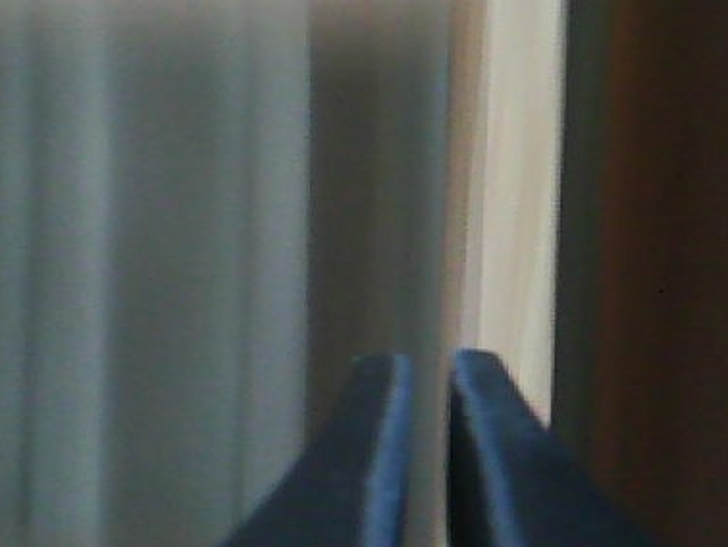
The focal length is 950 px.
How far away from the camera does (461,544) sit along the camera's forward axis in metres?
0.094

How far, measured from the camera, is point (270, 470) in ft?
2.125

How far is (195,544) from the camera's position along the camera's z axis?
0.655 meters

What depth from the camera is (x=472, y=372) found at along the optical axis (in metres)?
0.110

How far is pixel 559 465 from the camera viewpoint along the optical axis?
9.0 cm

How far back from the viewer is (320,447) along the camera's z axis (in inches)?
3.66

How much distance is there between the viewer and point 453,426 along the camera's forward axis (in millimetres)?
105

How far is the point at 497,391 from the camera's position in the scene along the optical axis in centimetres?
10.6

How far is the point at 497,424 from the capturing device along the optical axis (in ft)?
0.320
